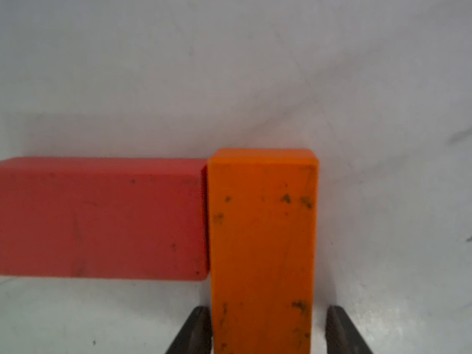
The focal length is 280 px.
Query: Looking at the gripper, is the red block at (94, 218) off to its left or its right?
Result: Left.
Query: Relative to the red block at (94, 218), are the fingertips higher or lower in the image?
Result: Lower.
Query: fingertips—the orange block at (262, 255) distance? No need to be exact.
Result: 4 centimeters.
